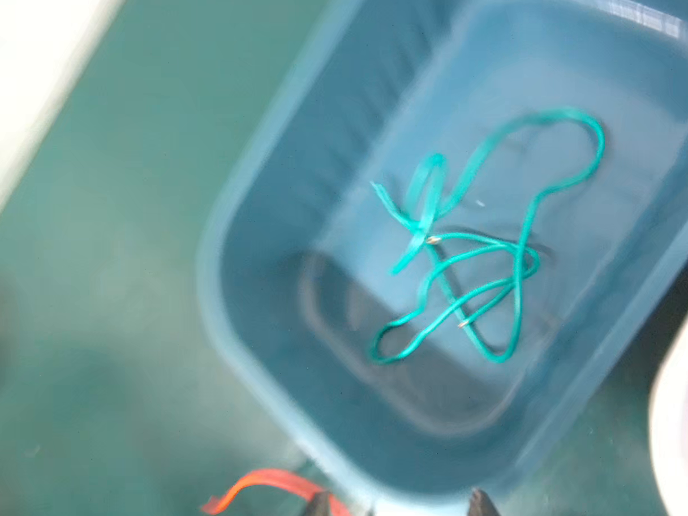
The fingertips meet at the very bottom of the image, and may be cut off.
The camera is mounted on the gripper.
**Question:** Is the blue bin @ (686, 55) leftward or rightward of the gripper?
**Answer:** Right

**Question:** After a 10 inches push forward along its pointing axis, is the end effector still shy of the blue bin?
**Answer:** No

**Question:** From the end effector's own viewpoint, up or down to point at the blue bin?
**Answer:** Up

